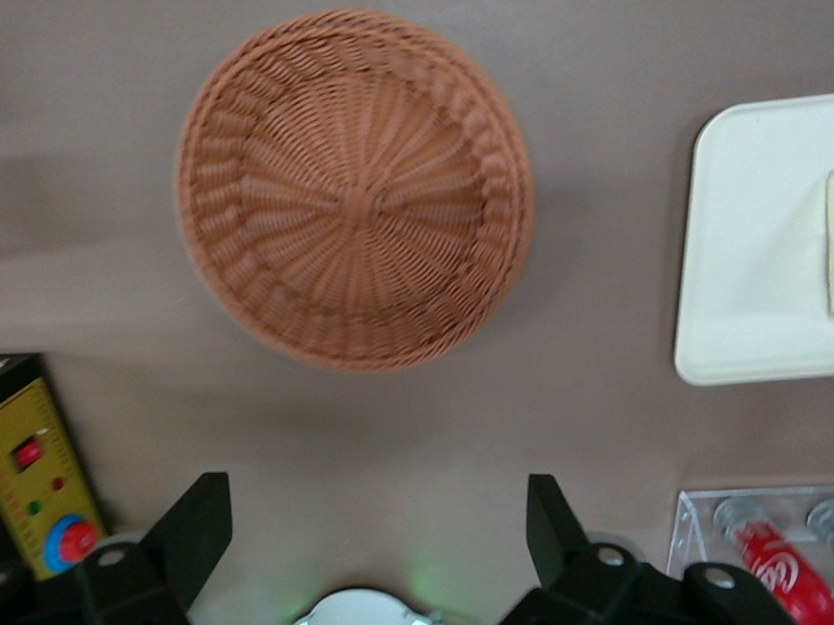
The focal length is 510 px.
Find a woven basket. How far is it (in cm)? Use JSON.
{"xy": [355, 175], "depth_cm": 44.0}
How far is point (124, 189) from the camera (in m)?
0.47
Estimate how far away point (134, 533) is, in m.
0.64
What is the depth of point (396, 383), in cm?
53.7
